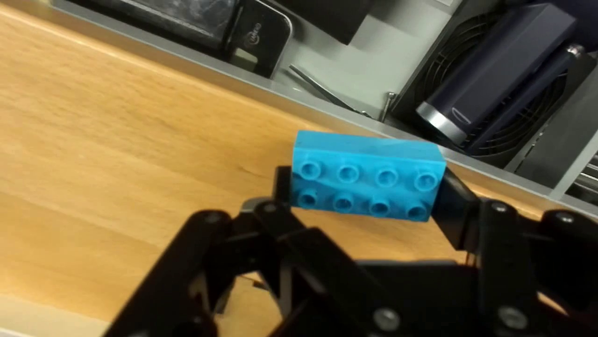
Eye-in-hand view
Of pixel column 172, row 111 and pixel column 541, row 107, the camera is closer to pixel column 172, row 111.
For pixel column 458, row 185 versus pixel column 491, row 39, the deeper object is pixel column 491, row 39.
Looking through the camera, pixel column 459, row 78 is about 302 mm away.
The vector from pixel column 324, row 90 to pixel column 478, row 218 has a length of 249 mm.
The camera's distance to pixel column 324, row 90 comes out to 348 mm.
Taking depth into account, pixel column 491, row 39 and pixel column 541, row 107 are 87 mm apart.
Looking through the camera, pixel column 478, row 218 is about 122 mm away.
